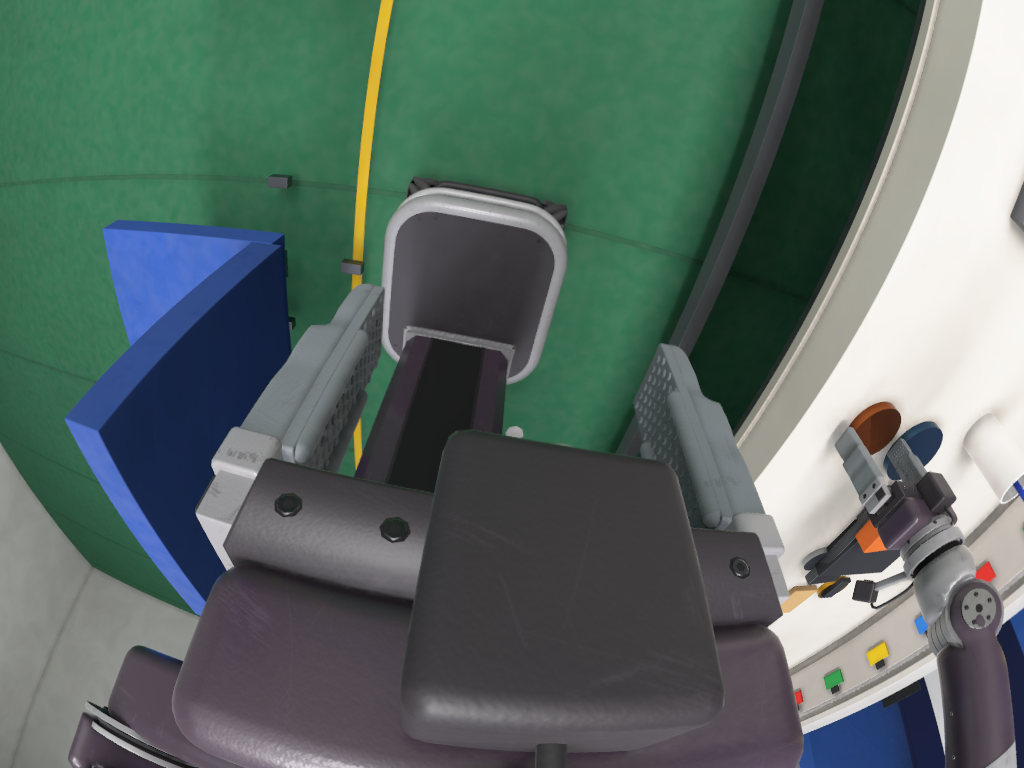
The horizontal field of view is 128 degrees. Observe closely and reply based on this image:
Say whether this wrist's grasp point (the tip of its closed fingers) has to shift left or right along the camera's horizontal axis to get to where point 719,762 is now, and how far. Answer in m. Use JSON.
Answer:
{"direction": "right", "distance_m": 0.026}

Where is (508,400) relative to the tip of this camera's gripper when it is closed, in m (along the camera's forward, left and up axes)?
(1.343, 0.014, -0.067)

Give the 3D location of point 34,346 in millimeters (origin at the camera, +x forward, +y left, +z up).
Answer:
(1441, 2484, 195)

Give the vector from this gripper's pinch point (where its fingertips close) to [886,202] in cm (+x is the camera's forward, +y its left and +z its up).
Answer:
(14.3, -34.5, 15.6)

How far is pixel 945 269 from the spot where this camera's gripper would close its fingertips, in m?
0.441

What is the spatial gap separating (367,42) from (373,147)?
0.278 m

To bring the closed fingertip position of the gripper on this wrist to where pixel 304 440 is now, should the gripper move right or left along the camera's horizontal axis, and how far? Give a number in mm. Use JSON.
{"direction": "left", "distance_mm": 46}

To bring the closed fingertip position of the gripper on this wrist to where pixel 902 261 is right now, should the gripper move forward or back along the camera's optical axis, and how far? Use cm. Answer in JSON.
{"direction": "forward", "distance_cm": 13.3}

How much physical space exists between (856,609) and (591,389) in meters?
1.018

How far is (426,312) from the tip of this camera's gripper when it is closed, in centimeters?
90.6

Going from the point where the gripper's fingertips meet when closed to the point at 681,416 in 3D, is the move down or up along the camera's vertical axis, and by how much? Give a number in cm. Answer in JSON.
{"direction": "down", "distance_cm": 2.2}

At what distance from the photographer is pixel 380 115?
3.157 feet

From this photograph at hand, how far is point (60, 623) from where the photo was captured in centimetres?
262.7

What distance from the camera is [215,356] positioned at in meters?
0.533

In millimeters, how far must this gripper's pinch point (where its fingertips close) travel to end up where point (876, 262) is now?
382

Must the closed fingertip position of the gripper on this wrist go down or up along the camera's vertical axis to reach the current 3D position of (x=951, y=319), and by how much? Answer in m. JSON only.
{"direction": "up", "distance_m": 0.054}

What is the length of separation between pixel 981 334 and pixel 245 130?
1.546m

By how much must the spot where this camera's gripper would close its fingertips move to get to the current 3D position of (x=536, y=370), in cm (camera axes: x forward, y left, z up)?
(126.3, -7.4, 2.9)

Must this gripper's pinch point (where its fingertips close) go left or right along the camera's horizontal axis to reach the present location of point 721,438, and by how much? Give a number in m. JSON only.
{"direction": "right", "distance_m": 0.056}

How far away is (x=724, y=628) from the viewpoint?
63 mm
